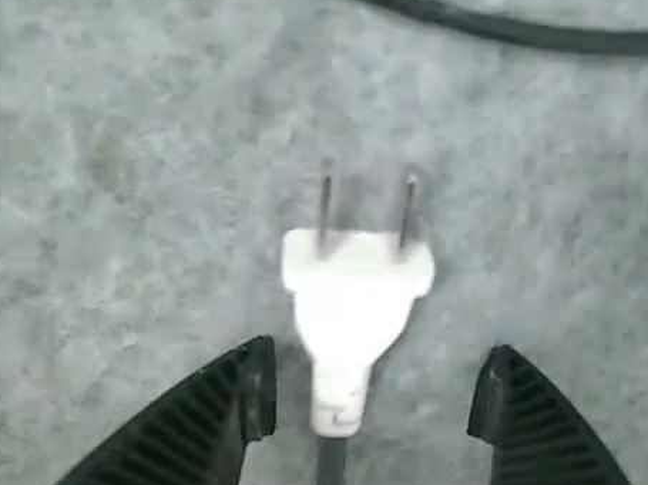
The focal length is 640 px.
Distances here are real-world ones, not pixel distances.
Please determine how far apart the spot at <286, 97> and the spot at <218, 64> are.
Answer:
Roughly 0.5 in
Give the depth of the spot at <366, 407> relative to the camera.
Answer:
Roughly 5.4 in
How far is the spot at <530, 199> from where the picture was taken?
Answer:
Roughly 4.6 in
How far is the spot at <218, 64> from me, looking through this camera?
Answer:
Roughly 4.2 in
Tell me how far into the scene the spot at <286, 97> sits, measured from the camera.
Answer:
Roughly 4.3 in
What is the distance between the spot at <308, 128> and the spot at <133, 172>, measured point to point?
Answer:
Roughly 1.3 in
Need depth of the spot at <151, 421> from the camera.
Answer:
Roughly 4.0 in
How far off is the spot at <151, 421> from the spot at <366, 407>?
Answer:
Roughly 2.0 in
